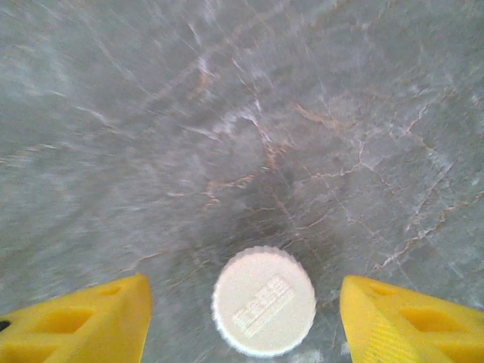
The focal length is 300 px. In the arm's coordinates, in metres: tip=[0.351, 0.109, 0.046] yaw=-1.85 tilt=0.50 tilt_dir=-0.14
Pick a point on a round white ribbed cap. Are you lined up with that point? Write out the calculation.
Round white ribbed cap: at (263, 300)
Where the gripper would land: (250, 270)
Offset right in the picture ~ 0.006 m
Offset up in the picture ~ -0.012 m
Picture right, in the arm's axes = (cos(yaw), sin(yaw)) = (cos(-1.85), sin(-1.85)) = (-0.276, -0.961)
Picture up, in the arm's axes = (-sin(yaw), cos(yaw)) = (0.961, -0.276)
Move = offset right * picture right + offset up * picture up = 0.006 * (-0.276, -0.961) + (-0.012) * (0.961, -0.276) = (-0.013, -0.002) m
Goal = tip + move = (0.351, 0.109) + (-0.013, -0.002) = (0.338, 0.107) m
Distance to move = sqrt((-0.013)**2 + (-0.002)**2) = 0.013 m
Lined up (within 0.02 m)? 0.013 < 0.02, so yes
